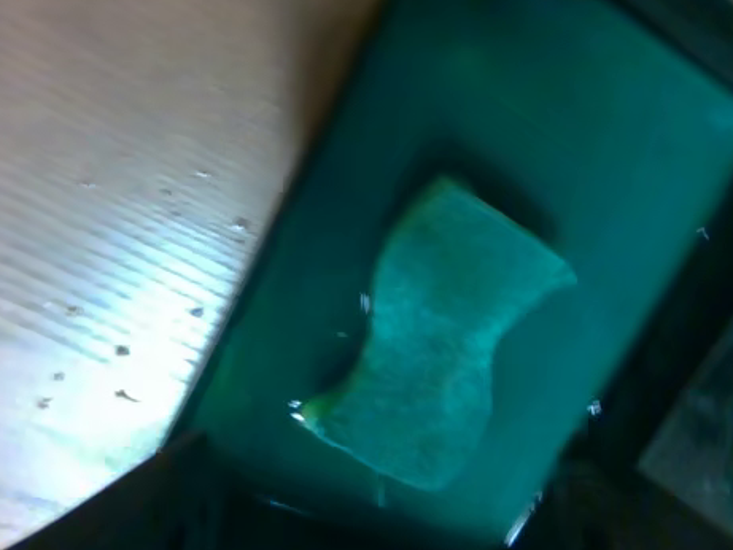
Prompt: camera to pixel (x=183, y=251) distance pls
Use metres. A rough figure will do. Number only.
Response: 0.21

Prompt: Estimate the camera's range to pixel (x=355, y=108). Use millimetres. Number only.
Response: 201

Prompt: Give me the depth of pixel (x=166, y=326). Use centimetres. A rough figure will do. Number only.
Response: 22

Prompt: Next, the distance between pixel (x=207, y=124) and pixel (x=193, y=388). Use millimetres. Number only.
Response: 110

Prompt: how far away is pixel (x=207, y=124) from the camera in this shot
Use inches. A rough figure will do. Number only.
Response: 8

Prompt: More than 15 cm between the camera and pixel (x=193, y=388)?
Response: yep

